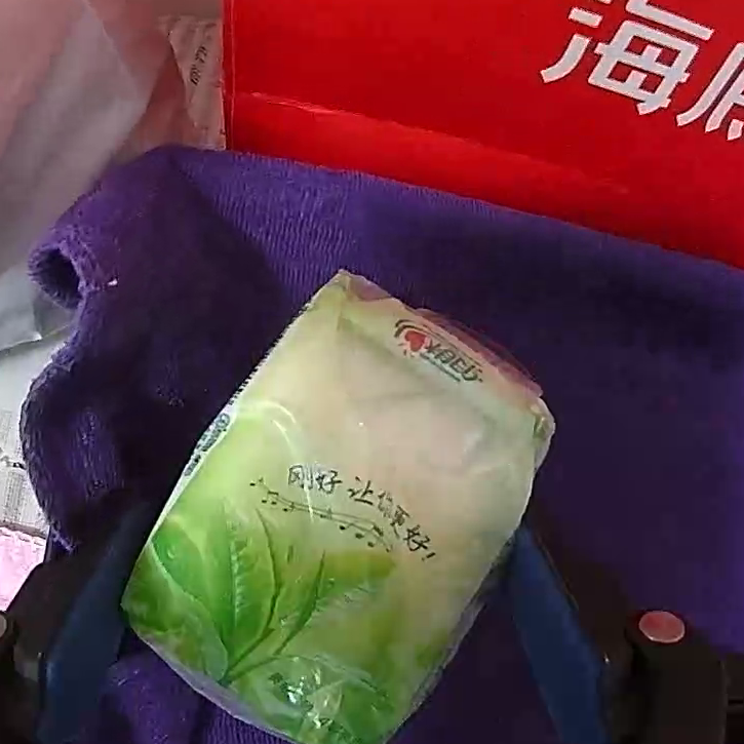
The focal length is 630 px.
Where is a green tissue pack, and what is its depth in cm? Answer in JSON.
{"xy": [323, 550], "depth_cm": 9.8}
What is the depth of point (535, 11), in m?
0.103
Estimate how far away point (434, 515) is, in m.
0.101
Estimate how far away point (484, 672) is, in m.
0.132
